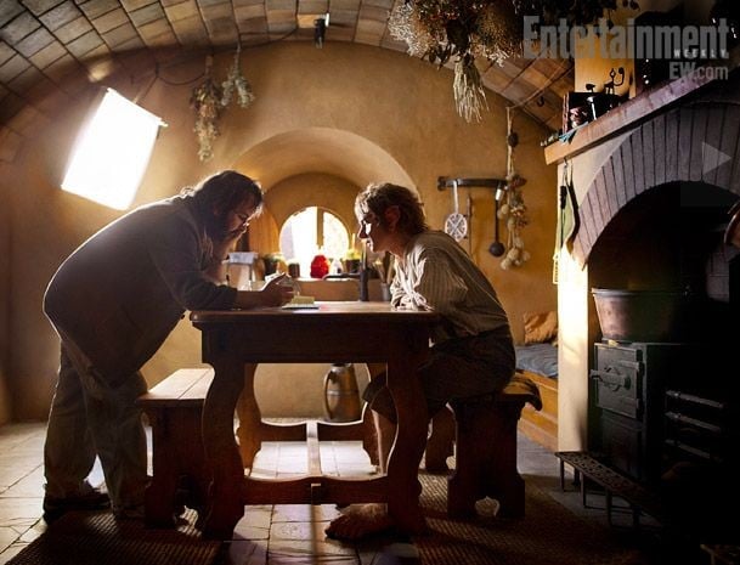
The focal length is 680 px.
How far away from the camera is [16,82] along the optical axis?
4.78 metres

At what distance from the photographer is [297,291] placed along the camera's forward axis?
14.2ft

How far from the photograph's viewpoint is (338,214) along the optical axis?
27.2ft

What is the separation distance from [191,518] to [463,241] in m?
3.63

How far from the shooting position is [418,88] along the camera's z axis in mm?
6207

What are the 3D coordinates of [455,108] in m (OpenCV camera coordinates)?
(0.77, -1.58, 6.21)

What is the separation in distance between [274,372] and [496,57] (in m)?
3.64

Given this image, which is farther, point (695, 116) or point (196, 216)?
point (196, 216)

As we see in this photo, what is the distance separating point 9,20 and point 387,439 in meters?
3.24

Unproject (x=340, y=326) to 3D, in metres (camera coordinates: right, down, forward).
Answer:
(-0.13, 0.19, 2.95)

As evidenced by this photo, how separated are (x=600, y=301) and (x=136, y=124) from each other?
13.1 feet

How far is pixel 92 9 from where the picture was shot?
4438mm

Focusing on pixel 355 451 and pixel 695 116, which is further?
pixel 355 451

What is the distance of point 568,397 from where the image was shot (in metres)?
4.16

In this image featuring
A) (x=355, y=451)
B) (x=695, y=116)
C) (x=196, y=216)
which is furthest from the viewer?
(x=355, y=451)

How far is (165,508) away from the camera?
3.08 meters

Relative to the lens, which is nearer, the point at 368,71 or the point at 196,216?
the point at 196,216

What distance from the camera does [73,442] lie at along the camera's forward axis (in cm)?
337

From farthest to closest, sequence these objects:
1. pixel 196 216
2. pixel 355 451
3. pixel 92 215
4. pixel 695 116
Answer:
pixel 92 215, pixel 355 451, pixel 196 216, pixel 695 116

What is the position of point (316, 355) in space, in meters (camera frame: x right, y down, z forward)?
(-0.23, 0.31, 2.94)

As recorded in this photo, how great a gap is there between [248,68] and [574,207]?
3.40 m

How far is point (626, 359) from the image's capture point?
3.37 metres

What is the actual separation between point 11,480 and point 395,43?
4434 mm
